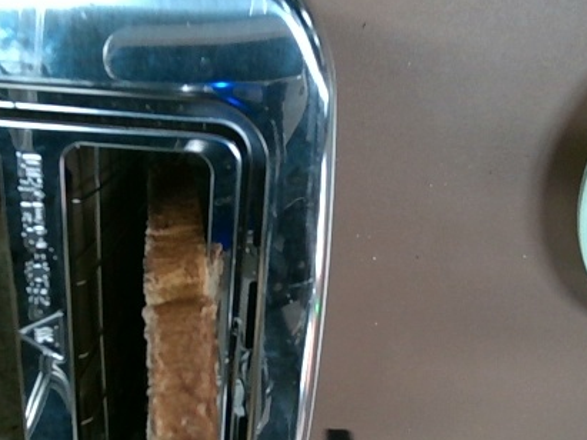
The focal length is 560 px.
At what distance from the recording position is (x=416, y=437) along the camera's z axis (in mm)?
387

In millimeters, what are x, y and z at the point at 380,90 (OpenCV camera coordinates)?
(48, -71, 312)

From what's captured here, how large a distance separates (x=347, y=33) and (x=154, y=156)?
0.582 ft

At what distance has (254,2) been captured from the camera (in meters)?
0.122

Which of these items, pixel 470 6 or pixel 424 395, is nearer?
pixel 470 6

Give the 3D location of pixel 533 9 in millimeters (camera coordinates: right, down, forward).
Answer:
(127, -111, 304)

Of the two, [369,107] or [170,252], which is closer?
[170,252]

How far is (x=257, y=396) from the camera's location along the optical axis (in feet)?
0.517

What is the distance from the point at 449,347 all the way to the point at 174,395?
0.281 metres

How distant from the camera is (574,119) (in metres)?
0.323

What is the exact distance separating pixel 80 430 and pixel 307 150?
0.107 m

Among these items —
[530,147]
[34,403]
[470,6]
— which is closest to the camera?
[34,403]

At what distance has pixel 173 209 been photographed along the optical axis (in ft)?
0.484

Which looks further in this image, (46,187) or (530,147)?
(530,147)

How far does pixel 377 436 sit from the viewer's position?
38.4cm

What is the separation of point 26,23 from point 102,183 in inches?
1.97

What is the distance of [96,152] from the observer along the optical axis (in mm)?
149

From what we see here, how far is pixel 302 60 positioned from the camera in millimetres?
128

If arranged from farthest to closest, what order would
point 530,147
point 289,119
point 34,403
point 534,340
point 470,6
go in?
point 534,340 → point 530,147 → point 470,6 → point 34,403 → point 289,119

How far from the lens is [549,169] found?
33.1 centimetres

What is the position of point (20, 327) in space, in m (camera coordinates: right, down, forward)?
(-0.074, 0.029, 0.144)

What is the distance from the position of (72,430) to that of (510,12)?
0.950 ft

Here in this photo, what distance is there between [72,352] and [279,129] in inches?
3.30
